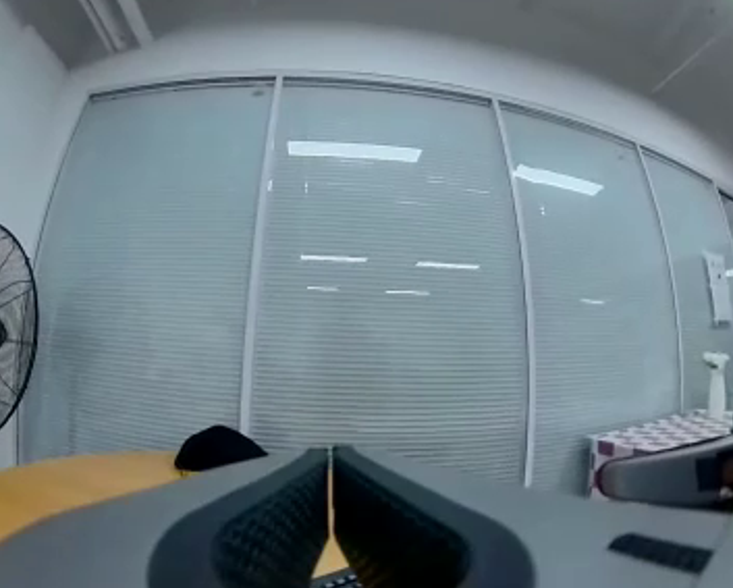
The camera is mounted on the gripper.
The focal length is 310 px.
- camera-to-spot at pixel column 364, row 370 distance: 110.2 centimeters.
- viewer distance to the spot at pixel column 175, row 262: 106.1 centimeters.
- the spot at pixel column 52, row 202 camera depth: 100.1 centimeters.
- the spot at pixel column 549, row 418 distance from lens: 116.6 centimeters.
